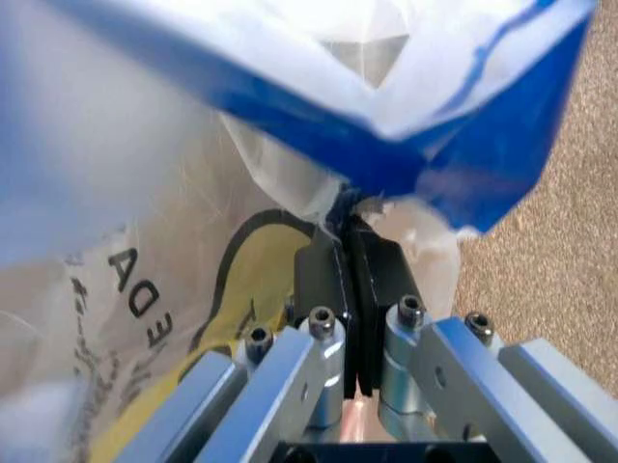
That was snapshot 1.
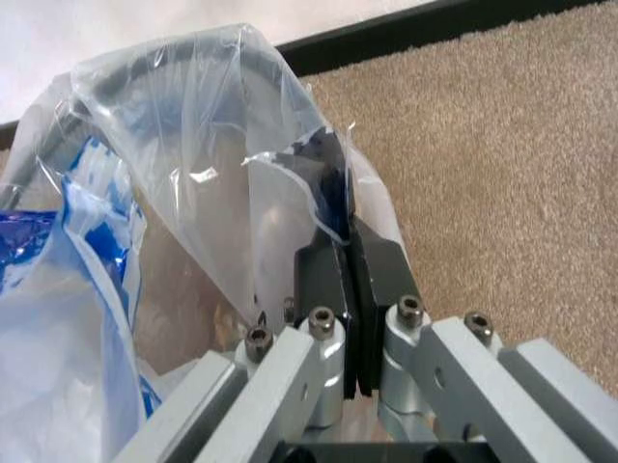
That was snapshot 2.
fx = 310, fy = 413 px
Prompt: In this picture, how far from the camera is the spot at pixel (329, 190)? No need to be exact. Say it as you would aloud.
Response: thirteen centimetres

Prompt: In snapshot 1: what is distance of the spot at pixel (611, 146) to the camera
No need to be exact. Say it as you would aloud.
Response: thirty-three centimetres

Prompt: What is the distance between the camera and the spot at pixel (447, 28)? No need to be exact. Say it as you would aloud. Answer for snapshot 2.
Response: forty-three centimetres

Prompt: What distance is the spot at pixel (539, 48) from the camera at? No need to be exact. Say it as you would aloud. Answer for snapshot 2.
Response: forty centimetres

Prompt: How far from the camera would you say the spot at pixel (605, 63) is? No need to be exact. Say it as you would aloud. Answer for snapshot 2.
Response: thirty-seven centimetres

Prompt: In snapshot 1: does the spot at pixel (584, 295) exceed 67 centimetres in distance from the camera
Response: no

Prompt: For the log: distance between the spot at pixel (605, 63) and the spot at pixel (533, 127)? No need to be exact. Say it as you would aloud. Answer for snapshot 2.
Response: ten centimetres

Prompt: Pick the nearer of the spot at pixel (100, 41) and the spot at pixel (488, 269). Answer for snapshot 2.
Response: the spot at pixel (488, 269)

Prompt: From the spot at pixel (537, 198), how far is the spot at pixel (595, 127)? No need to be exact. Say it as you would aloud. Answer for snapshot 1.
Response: nine centimetres

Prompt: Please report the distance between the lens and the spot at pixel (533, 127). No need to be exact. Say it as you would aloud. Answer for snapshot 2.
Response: thirty-seven centimetres

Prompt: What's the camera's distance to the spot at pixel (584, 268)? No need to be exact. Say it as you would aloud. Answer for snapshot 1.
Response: thirty-one centimetres

